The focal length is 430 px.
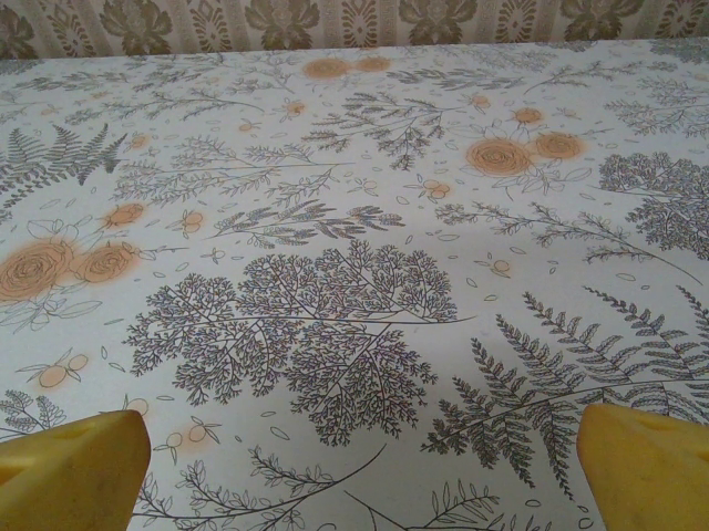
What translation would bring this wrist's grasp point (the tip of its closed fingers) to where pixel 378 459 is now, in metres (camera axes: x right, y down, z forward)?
(0.007, 0.037, 0.068)

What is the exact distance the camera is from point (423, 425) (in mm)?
169

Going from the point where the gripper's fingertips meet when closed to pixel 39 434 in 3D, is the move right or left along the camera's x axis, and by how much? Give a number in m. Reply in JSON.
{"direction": "left", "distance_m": 0.060}

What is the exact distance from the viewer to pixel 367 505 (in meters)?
0.15

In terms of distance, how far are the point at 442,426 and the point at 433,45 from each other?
34.7cm

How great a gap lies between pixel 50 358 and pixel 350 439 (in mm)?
145

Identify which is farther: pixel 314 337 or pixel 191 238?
pixel 191 238

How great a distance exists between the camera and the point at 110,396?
0.18 meters

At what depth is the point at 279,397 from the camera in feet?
0.59

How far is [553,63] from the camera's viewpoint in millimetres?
356

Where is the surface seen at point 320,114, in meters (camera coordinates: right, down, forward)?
(-0.028, -0.113, 0.323)

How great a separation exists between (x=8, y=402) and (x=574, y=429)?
235mm

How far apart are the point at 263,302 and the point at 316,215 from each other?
0.214 ft

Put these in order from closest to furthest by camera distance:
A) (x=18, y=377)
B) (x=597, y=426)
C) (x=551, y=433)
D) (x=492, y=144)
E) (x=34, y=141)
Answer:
(x=597, y=426) < (x=551, y=433) < (x=18, y=377) < (x=492, y=144) < (x=34, y=141)

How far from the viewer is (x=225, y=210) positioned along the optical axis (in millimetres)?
259

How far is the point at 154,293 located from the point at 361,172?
0.463ft

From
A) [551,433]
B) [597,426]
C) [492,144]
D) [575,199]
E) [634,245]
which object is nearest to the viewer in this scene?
[597,426]

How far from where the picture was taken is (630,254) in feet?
0.72

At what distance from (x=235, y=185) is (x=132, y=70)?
0.22 metres

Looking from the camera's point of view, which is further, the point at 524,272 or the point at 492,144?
the point at 492,144

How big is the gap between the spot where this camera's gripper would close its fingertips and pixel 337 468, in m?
0.08

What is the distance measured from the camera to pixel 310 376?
185mm

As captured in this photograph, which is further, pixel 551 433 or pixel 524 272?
pixel 524 272

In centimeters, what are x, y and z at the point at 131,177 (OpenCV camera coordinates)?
(-15.1, -5.8, 28.6)

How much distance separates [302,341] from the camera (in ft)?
0.65

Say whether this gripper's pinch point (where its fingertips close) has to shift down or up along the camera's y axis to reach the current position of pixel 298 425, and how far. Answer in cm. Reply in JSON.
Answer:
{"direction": "down", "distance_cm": 2.8}

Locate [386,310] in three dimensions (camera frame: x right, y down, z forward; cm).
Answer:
(1.3, 2.1, 20.6)
